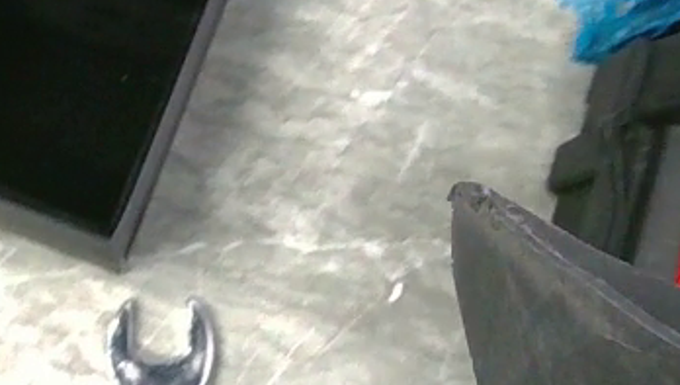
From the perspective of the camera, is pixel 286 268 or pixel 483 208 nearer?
pixel 483 208

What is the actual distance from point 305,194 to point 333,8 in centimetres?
8.6

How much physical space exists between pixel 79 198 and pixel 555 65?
22.5 centimetres

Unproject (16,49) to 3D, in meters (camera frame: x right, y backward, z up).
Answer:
(-0.135, -0.336, 0.059)

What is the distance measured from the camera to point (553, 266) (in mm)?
107

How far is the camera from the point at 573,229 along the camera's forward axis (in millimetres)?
322

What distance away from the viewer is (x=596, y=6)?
1.059ft

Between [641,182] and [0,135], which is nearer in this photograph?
[641,182]

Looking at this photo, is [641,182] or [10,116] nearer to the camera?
[641,182]

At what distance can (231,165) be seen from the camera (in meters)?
0.36

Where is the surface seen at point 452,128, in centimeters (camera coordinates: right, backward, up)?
(4.9, -38.7, 2.9)

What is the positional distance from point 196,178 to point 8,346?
10.0 cm

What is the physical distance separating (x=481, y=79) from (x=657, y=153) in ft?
0.42

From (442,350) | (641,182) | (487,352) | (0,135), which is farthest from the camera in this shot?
(442,350)

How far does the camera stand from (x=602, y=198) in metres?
0.29

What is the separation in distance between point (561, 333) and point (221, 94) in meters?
0.28

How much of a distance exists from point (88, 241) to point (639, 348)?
0.711 ft

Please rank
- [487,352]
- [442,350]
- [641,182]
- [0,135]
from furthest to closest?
[442,350], [0,135], [641,182], [487,352]

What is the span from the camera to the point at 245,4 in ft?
1.22

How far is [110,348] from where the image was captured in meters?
0.33

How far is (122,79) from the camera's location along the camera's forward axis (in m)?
0.35

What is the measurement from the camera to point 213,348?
346 mm

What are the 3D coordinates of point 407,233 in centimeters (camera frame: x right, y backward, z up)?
(2.7, -37.4, -1.7)
